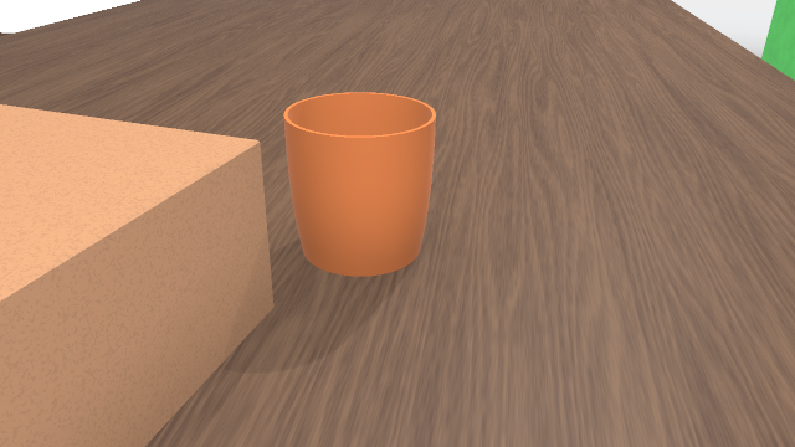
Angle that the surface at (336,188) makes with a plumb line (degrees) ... 2 degrees
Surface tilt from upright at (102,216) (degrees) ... 90 degrees
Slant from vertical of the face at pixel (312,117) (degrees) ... 0 degrees
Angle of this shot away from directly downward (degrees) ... 63 degrees
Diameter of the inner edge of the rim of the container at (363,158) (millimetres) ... 56 mm
